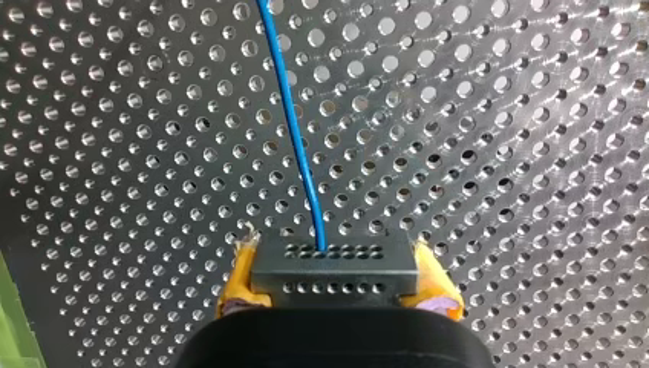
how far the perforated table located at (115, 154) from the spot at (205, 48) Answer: 9.6 centimeters
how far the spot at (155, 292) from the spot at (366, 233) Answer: 16.5 centimeters
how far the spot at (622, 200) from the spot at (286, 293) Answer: 24.8 centimeters
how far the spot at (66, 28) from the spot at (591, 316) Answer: 37.9 centimeters
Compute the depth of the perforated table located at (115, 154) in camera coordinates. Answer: 30.6 centimeters
